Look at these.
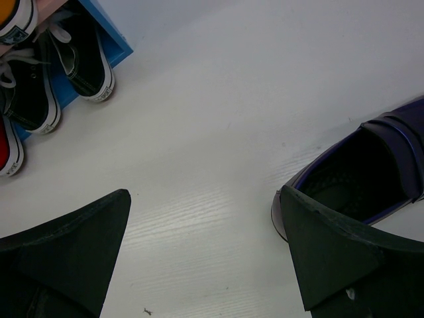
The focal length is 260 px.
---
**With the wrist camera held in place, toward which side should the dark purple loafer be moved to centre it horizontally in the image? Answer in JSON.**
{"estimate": "left"}

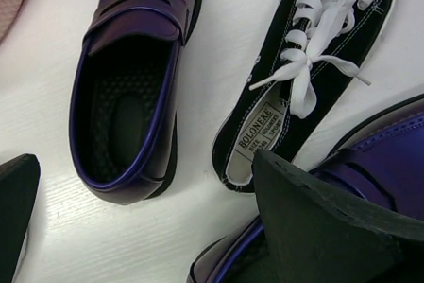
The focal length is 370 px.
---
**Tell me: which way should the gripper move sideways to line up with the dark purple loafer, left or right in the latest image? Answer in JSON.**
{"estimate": "left"}

